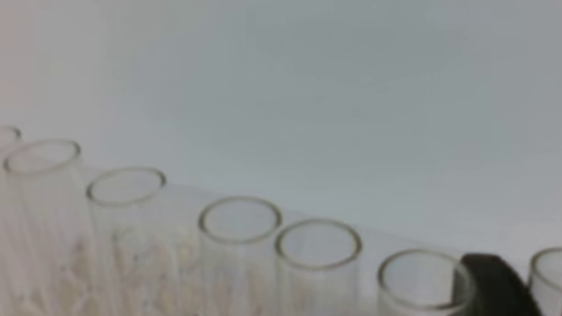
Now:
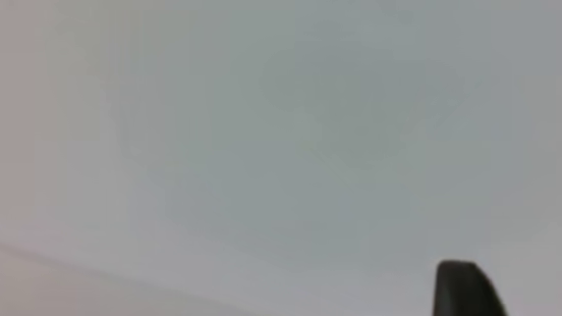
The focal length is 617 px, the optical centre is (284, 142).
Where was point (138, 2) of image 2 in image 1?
out of view
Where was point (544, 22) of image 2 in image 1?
out of view
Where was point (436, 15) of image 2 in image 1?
out of view
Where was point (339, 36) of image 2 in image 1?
out of view
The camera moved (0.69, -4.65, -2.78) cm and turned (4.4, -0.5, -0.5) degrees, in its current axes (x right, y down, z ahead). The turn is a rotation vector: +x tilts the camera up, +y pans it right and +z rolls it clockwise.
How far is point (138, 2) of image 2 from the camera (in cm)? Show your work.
In image 1: out of view, so can't triangulate
Estimated depth ≈ 34.2 cm
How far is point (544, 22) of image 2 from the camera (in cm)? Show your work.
In image 1: out of view, so can't triangulate
Estimated depth ≈ 28.6 cm
